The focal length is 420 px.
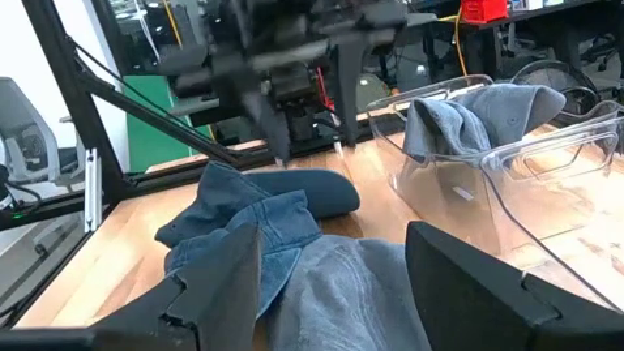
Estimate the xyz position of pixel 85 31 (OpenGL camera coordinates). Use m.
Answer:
(-1.934, 1.225, -3.503)

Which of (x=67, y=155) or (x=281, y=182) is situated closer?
(x=281, y=182)

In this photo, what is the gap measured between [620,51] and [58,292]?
11.389 feet

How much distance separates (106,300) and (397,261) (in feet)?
1.104

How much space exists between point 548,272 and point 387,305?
151 mm

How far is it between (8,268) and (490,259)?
371.1 centimetres

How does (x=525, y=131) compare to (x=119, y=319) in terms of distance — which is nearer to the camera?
(x=119, y=319)

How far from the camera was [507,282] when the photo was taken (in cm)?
7.2

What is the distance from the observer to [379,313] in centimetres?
29.1

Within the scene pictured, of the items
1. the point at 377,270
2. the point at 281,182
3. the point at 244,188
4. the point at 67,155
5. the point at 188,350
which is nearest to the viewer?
the point at 188,350

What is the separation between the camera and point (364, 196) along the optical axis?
55.5cm

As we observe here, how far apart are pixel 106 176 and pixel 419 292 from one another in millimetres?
769

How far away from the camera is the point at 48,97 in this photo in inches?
124.73

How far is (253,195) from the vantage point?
16.22 inches

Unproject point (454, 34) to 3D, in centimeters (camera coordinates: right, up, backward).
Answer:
(93.5, 92.5, -276.8)

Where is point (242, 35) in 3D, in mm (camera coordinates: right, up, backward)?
(-49, 98, -294)

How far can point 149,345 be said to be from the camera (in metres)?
0.044

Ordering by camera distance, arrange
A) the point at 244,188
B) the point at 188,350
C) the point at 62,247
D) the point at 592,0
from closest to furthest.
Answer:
the point at 188,350 < the point at 244,188 < the point at 62,247 < the point at 592,0

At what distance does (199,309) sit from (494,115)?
0.435m

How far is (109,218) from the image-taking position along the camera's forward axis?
701mm

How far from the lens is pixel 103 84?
706 mm

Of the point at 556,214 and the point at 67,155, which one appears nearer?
the point at 556,214

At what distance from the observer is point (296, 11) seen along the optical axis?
0.918 feet
